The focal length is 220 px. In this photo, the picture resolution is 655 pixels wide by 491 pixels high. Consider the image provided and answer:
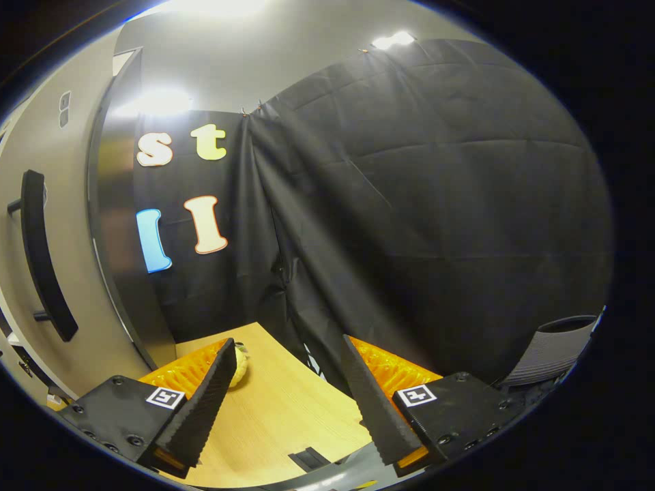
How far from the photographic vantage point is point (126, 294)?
0.246 m

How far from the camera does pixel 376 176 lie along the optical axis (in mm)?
671

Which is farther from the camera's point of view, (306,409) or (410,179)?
(410,179)

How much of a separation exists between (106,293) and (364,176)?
0.766 meters

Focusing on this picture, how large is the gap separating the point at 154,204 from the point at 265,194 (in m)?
0.561

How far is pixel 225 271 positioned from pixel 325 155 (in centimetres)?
75.8

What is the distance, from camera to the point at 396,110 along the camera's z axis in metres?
0.574

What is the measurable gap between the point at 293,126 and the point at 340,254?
0.684 meters

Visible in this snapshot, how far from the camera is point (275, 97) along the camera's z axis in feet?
3.096

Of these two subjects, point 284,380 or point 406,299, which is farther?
point 406,299

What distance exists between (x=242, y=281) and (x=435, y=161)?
1034mm

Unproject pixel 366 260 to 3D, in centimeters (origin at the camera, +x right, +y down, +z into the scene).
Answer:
(13.8, 6.0, 75.2)

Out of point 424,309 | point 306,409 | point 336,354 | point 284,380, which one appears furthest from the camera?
point 336,354

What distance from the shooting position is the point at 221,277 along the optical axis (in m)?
0.947

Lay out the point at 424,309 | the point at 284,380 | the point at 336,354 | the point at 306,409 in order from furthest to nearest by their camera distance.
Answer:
1. the point at 336,354
2. the point at 424,309
3. the point at 284,380
4. the point at 306,409

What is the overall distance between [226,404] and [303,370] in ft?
0.858

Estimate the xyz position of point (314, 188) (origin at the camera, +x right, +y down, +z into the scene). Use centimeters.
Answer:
(-4.4, -25.7, 84.0)

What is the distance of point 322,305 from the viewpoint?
0.924 metres

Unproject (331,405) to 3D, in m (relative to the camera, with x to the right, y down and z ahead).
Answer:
(0.037, 0.455, 0.413)

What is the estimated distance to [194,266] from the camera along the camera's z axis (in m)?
0.834

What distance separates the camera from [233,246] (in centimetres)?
102.1

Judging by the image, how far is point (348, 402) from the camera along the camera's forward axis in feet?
1.372

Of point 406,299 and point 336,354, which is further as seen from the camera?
point 336,354
